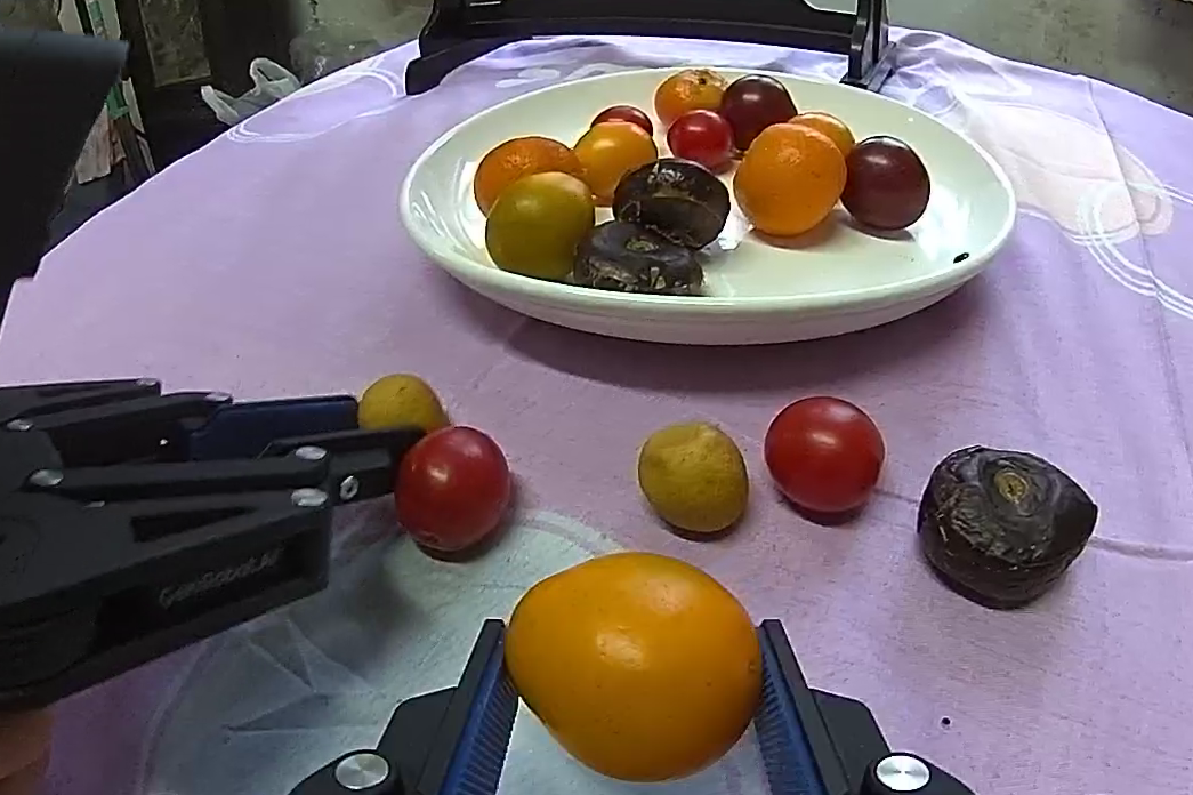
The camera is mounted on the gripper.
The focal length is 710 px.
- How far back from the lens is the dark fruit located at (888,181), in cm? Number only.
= 24.7
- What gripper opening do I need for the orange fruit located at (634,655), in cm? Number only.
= 3.4
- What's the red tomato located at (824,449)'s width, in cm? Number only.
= 3.0
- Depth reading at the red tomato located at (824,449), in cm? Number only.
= 17.0
